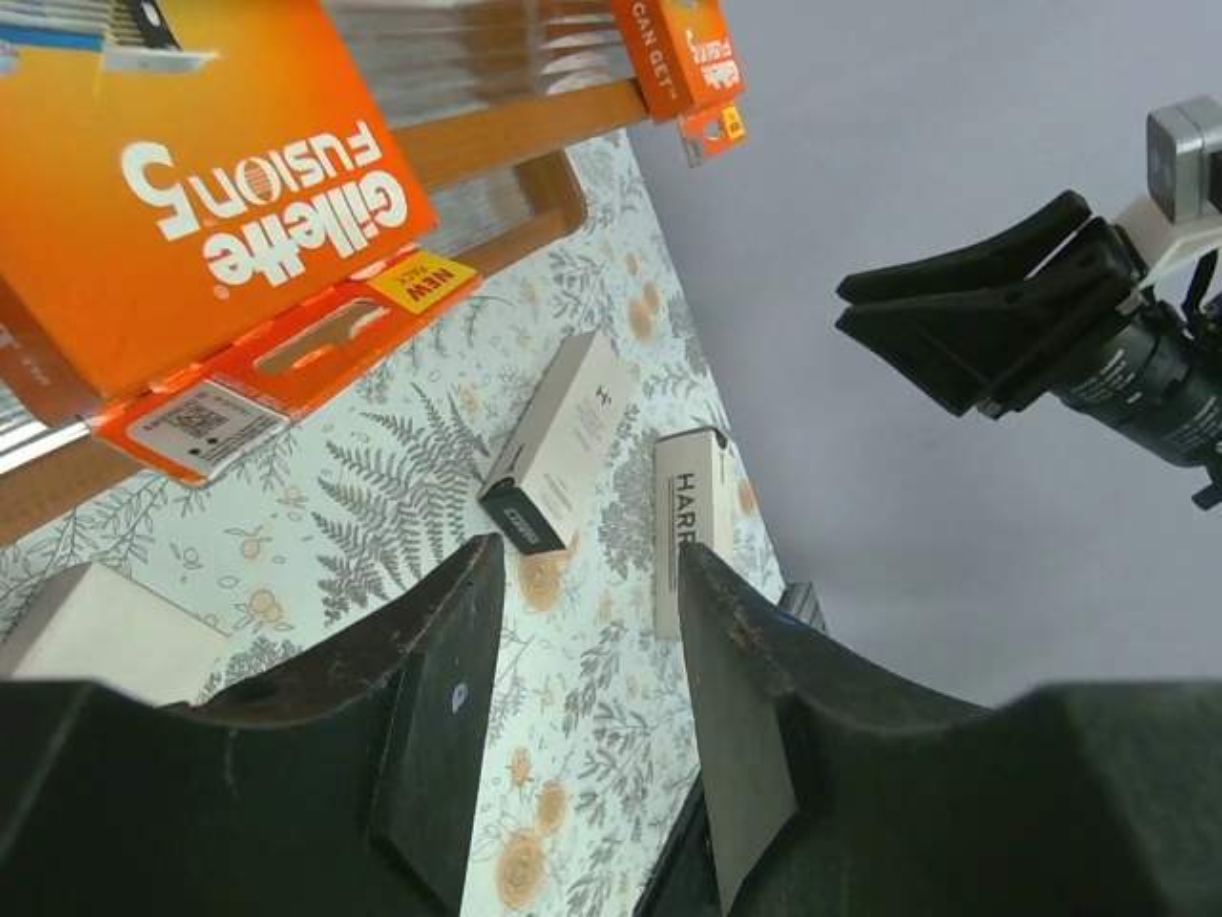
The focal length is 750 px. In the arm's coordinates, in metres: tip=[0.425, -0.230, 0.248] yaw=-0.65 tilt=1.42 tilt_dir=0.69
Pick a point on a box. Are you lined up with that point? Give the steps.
Box: pixel (537, 495)
Spot straight below the gripper: (127, 650)
Error right in the picture ≈ 0.203 m
Error up in the picture ≈ 0.122 m
Picture right, in the arm's axes = (cos(yaw), sin(yaw)) = (cos(-0.65), sin(-0.65)) = (0.796, -0.605)
Picture up, in the arm's axes = (-sin(yaw), cos(yaw)) = (0.605, 0.796)
Move = error right × picture right + error up × picture up = 0.203 × (0.796, -0.605) + 0.122 × (0.605, 0.796) = (0.235, -0.026) m
Target = tip + move = (0.425, -0.230) + (0.235, -0.026) = (0.660, -0.256) m
Length of the move = √(0.235² + (-0.026)²) = 0.236 m
Lined up (within 0.02 m)? 0.236 ≥ 0.02, so no
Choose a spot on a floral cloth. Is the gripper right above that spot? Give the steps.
Floral cloth: pixel (325, 526)
Spot straight below the gripper: (127, 650)
Error right in the picture ≈ 0.089 m
Error up in the picture ≈ 0.076 m
Picture right, in the arm's axes = (cos(yaw), sin(yaw)) = (cos(-0.65), sin(-0.65)) = (0.796, -0.605)
Picture up, in the arm's axes = (-sin(yaw), cos(yaw)) = (0.605, 0.796)
Move = error right × picture right + error up × picture up = 0.089 × (0.796, -0.605) + 0.076 × (0.605, 0.796) = (0.117, 0.007) m
Target = tip + move = (0.425, -0.230) + (0.117, 0.007) = (0.542, -0.223) m
Length of the move = √(0.117² + 0.007²) = 0.117 m
Lined up (within 0.02 m)? 0.117 ≥ 0.02, so no
